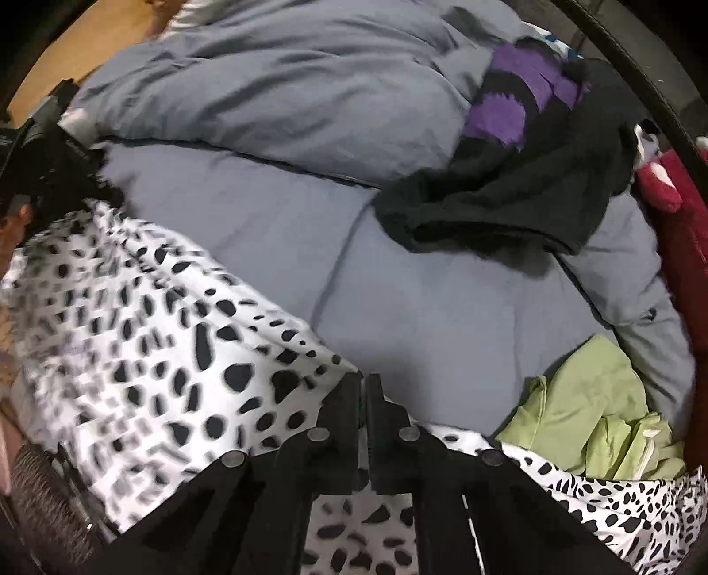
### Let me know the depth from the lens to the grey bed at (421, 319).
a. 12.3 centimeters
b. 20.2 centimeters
b.

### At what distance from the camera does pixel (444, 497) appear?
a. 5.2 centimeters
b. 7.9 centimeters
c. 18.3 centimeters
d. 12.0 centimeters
a.

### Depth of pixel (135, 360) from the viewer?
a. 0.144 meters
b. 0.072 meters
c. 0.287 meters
a.

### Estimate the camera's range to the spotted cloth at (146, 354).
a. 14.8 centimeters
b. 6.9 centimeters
a.

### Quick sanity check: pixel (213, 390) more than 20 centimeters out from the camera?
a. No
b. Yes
a.

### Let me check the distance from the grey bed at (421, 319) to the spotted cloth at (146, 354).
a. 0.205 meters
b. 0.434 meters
a.

